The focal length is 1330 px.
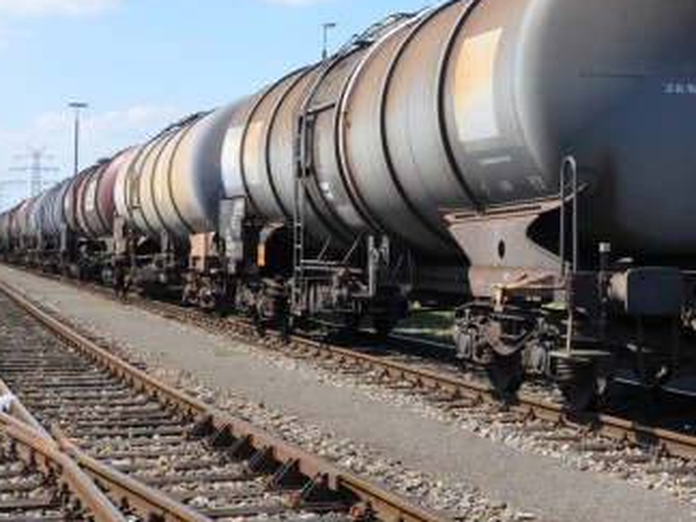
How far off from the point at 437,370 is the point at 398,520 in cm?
786

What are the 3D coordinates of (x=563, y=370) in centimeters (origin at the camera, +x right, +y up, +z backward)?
(173, -88, -1065)

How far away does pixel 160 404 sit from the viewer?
43.5 ft

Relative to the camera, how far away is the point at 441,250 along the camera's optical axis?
45.1 feet

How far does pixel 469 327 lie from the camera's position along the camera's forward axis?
12433 millimetres

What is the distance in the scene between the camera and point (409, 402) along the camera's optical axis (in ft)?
42.5

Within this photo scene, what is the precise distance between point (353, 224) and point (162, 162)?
1174 cm

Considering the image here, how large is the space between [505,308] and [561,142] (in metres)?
1.93

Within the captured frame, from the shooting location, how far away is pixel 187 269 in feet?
84.5

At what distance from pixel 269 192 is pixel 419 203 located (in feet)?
20.4

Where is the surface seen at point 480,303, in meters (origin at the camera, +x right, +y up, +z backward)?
(1.24, -0.40, -12.50)

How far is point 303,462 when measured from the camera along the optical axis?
8.86 m

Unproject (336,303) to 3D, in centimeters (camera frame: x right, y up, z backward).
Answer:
(-13, -52, -1667)

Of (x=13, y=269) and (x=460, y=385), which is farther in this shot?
(x=13, y=269)

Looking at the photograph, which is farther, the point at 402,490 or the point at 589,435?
the point at 589,435

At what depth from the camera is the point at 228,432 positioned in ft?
35.1

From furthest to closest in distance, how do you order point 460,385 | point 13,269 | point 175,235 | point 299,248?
point 13,269 > point 175,235 > point 299,248 > point 460,385

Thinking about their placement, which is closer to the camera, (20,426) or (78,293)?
(20,426)

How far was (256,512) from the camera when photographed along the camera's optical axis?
8.15 m

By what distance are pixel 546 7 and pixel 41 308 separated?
20.7m

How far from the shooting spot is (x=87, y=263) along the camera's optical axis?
128 feet

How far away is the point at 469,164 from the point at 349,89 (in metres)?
3.69

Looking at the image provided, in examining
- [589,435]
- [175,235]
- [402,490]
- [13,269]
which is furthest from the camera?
[13,269]
